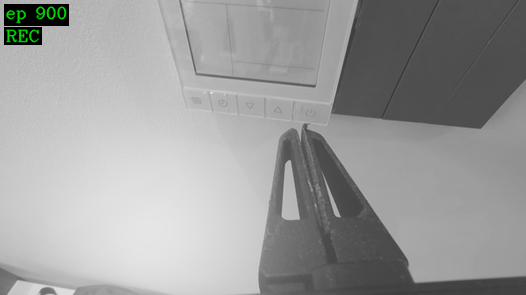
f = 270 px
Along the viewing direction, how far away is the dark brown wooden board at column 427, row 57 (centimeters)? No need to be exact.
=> 12
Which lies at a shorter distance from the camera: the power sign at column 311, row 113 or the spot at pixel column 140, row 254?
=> power sign at column 311, row 113
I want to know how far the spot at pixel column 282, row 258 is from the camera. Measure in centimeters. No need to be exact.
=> 7
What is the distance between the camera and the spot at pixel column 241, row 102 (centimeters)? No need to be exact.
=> 15
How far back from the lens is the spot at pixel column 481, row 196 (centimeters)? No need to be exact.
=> 20
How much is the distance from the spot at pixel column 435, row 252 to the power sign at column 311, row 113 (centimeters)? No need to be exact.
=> 23
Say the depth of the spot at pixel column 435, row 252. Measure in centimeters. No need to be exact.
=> 27
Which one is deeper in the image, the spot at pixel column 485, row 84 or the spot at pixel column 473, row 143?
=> spot at pixel column 473, row 143
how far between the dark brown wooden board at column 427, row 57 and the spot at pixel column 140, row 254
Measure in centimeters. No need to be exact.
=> 41
